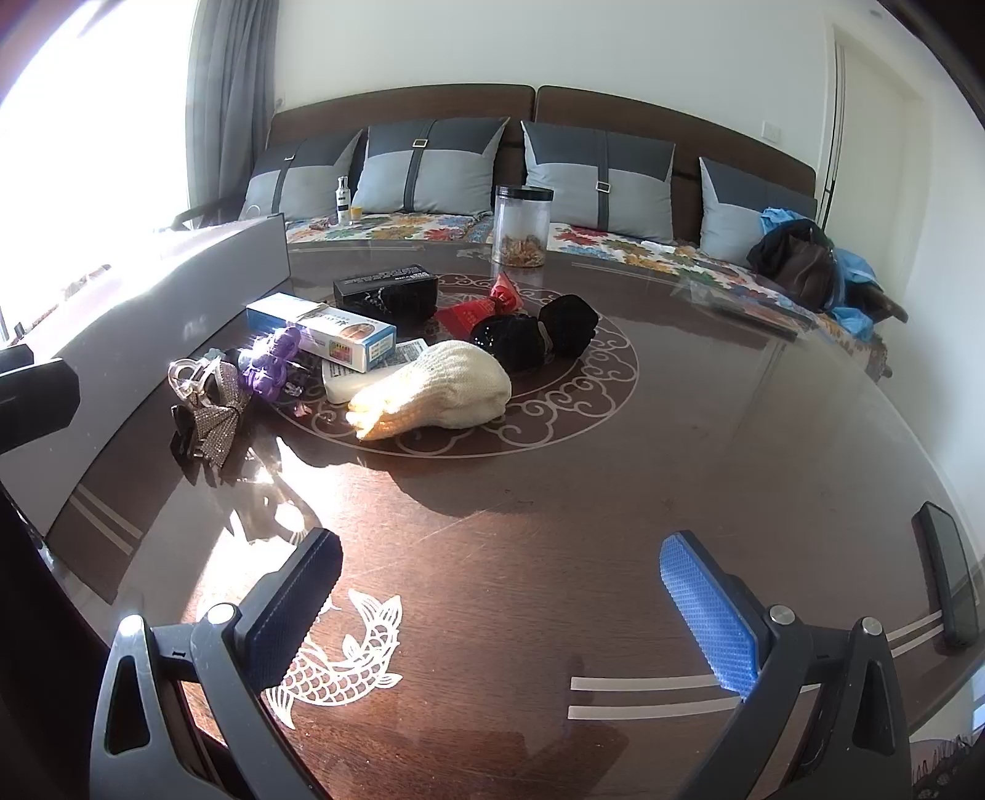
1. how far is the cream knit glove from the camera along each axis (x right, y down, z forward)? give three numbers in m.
(-0.024, -0.021, 0.218)
